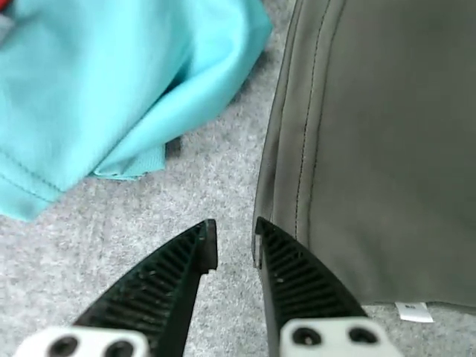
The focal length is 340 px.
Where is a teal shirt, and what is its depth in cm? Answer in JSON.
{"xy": [111, 82], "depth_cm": 11.5}
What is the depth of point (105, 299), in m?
0.087
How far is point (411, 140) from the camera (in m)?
0.168
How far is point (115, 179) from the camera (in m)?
0.173
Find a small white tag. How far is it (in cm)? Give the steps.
Position in the image: (414, 311)
Edges: (399, 312), (429, 312)
Span in pixels = 429 - 399 = 30 px
Physical span ≈ 1.6 cm
Depth = focal length * physical span / span in pixels = 340 * 1.6 / 30 = 18.1 cm
